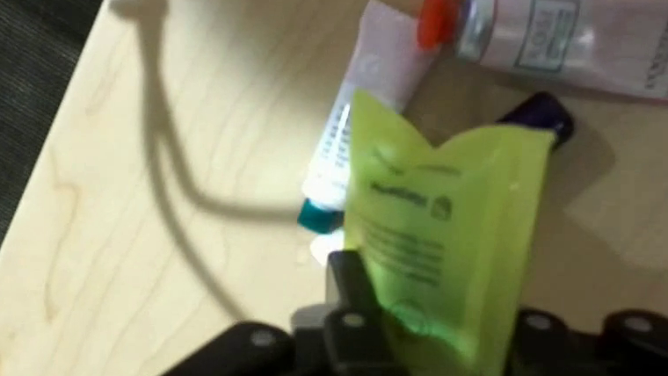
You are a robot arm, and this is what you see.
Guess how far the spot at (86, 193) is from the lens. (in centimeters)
22
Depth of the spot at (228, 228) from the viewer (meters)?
0.21
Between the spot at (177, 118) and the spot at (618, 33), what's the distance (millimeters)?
129
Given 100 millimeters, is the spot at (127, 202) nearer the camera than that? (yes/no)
No
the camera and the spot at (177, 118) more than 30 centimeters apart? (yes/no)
No
